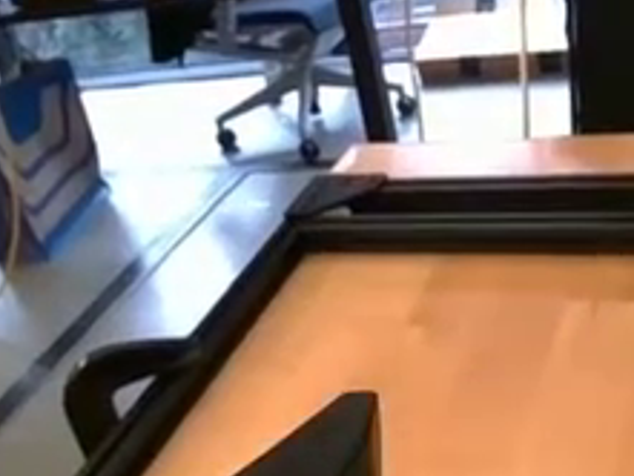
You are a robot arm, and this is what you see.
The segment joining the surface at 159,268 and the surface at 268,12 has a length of 3.1 feet.
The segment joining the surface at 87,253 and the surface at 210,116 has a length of 2.9 feet.
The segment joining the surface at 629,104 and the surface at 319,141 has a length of 4.2 feet.
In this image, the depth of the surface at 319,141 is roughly 10.3 feet.
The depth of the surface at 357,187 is 2.3 feet.
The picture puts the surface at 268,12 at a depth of 10.0 feet.
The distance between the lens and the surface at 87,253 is 9.3 feet.
